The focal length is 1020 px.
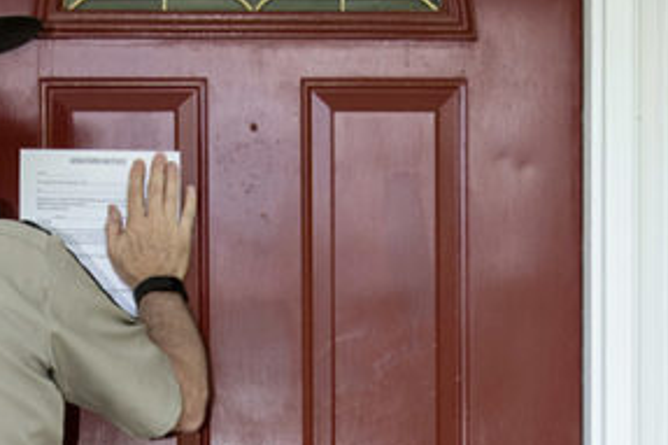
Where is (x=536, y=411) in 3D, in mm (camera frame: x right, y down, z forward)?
(337, 314, 1702)

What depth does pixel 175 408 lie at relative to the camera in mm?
1339

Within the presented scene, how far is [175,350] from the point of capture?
55.6 inches

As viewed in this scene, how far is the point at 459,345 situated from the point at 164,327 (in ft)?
1.73

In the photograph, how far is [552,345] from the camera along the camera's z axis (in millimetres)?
1703

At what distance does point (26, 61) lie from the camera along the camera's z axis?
1661 mm

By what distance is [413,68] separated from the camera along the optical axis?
5.57 ft

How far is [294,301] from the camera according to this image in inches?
66.5

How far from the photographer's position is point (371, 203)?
169 centimetres

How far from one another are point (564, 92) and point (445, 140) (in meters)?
0.21

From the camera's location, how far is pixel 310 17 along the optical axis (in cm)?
168

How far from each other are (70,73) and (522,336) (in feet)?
2.83

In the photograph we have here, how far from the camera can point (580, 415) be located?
1.70 metres

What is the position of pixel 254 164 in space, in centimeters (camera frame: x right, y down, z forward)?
(-13, -10, 169)

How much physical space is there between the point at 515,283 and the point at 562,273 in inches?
3.1

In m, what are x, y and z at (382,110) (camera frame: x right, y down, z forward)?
(0.08, -0.18, 1.70)

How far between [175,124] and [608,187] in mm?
701

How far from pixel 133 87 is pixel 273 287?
0.40 meters
